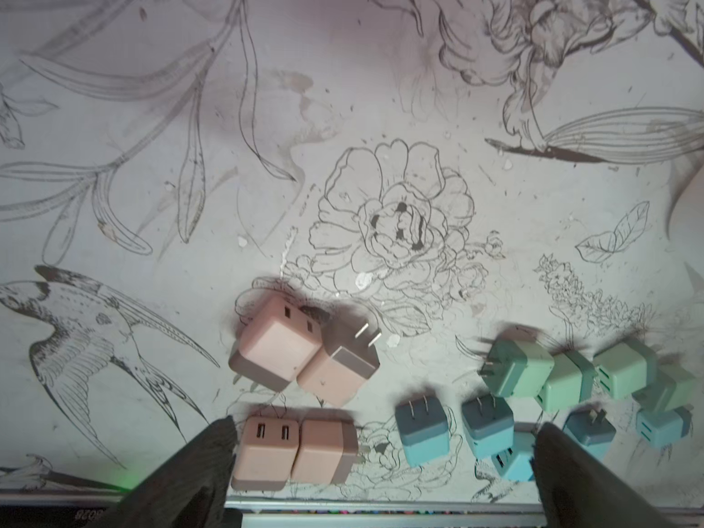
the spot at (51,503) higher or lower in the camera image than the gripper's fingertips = lower
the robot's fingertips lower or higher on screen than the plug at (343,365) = lower
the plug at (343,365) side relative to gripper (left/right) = left
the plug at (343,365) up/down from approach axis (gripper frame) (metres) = down 0.06
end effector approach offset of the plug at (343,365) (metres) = 0.09
